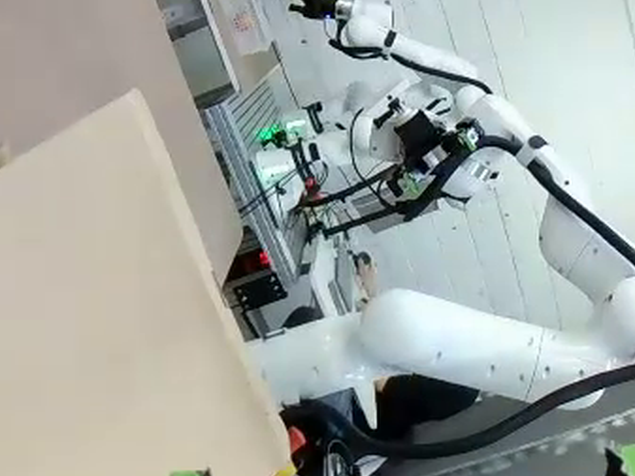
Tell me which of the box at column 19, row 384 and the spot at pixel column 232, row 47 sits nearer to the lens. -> The box at column 19, row 384
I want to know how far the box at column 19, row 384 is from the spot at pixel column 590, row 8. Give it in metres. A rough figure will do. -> 3.3m
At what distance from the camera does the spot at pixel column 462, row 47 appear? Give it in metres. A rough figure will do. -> 3.1m
